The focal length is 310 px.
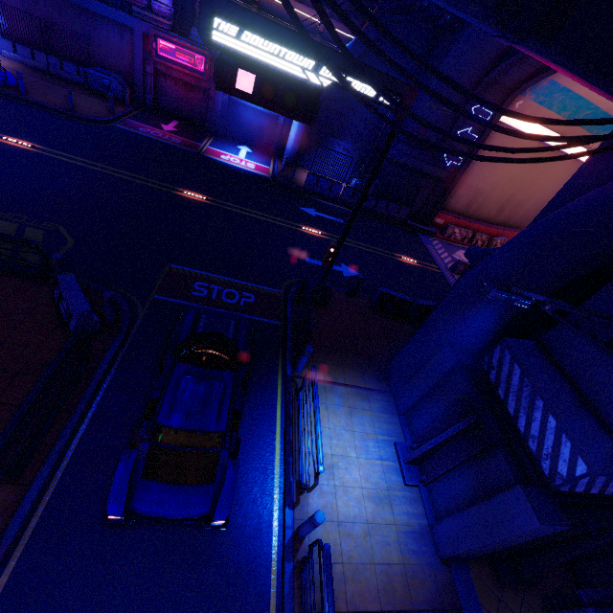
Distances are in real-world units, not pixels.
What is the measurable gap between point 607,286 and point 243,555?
8.45m

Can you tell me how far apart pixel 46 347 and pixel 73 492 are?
11.4 ft

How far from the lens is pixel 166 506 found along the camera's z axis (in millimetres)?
4887

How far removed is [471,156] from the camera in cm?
643

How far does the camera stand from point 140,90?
2142cm

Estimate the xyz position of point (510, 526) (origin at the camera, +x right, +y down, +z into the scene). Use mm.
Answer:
(3646, 3919, 5465)

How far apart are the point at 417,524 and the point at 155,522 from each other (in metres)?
5.68

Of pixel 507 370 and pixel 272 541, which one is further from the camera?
pixel 507 370

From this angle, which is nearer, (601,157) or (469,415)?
(469,415)

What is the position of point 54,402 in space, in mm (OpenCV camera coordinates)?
(-5047, 1925, 6129)

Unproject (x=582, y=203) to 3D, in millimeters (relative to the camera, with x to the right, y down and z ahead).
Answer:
(5902, -2199, 6547)

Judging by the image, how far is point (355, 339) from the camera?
1119cm

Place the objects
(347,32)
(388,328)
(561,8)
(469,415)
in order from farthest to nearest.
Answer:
(347,32), (388,328), (469,415), (561,8)

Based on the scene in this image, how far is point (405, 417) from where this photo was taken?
9.19 metres

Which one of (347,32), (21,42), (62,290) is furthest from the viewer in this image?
(347,32)

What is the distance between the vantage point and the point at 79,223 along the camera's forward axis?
11.0m

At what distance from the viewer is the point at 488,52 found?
16.5 m

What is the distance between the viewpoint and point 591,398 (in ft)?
18.0

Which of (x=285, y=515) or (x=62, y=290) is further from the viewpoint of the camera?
(x=62, y=290)

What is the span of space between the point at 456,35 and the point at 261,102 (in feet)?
52.0

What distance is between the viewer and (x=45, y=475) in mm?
5562

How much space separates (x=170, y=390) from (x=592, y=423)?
7.66 metres

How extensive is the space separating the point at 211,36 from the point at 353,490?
10930mm
